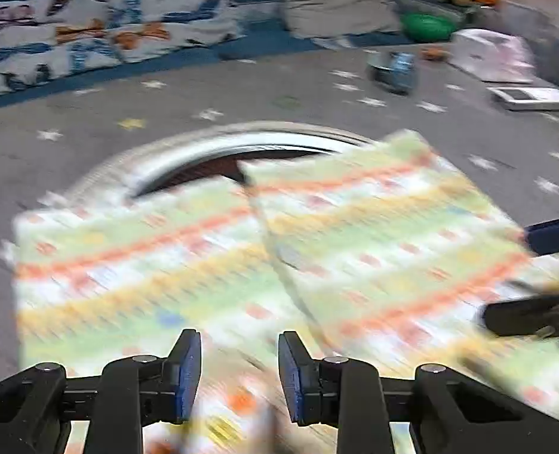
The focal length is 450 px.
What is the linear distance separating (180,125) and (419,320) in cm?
28.4

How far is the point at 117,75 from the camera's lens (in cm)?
144.1

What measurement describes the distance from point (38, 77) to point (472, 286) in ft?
5.26

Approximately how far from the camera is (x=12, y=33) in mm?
1386

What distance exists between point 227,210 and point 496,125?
34.0 cm

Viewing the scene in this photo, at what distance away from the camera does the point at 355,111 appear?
449 mm

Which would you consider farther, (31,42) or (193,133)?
(31,42)

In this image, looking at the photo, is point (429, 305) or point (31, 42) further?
point (31, 42)

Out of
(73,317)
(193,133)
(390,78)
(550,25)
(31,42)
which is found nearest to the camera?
(73,317)

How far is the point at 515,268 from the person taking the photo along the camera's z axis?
0.26 m

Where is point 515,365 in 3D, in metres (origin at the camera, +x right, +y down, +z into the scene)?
(0.127, 0.072, 0.204)

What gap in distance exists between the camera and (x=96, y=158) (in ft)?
1.17

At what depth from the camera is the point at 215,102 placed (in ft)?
1.48

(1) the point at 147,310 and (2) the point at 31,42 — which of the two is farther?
(2) the point at 31,42

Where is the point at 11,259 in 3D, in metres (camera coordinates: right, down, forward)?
(-0.174, 0.021, 0.253)

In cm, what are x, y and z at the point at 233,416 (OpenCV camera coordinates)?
(-1.9, 8.2, 18.0)

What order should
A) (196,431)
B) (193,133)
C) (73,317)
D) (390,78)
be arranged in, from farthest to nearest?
(390,78) > (193,133) > (73,317) > (196,431)

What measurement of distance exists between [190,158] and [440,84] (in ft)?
1.21

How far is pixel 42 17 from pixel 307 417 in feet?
6.06

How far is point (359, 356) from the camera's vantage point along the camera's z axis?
21.1 centimetres

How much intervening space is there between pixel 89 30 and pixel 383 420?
1835 mm

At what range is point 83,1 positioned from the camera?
149.8cm

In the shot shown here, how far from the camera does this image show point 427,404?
83 millimetres
